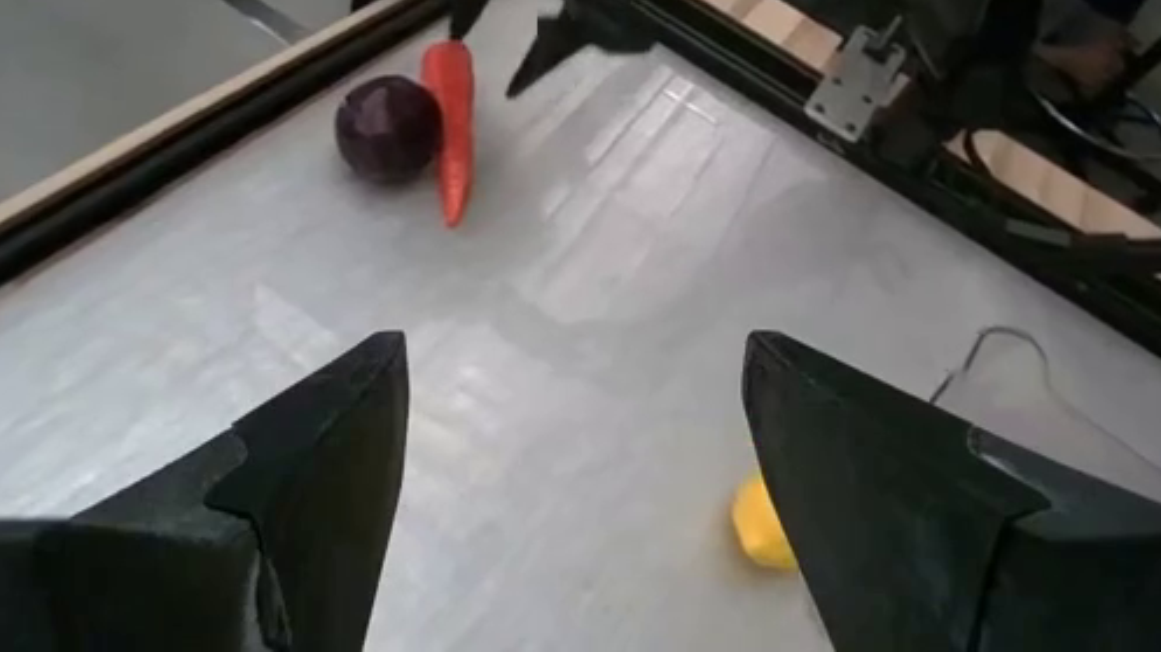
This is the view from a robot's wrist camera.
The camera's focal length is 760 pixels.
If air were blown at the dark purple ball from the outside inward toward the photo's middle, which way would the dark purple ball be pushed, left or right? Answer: Right
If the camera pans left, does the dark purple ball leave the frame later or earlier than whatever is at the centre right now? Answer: Later
